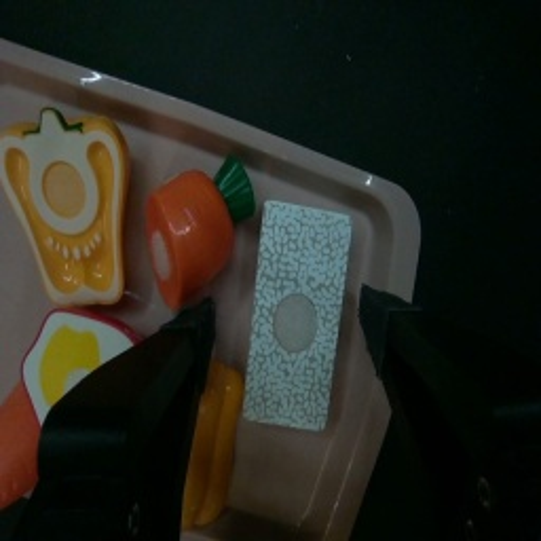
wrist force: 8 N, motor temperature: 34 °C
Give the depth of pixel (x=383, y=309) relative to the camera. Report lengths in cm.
12.3 cm
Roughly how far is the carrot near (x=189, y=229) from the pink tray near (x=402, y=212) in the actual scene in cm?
9.5 cm
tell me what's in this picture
a dim view of some toy food pieces on a tray, with black gripper fingers reaching in from the bottom.
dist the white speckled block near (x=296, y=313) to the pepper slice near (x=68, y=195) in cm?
10.2 cm
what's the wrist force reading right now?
8 N
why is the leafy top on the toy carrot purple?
it isn't purple, the carrot's top is green.
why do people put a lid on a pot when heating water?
it keeps the heat in so the water boils faster.
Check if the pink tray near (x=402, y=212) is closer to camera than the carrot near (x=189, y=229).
Nope
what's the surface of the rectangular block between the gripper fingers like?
covered in small pale speckles
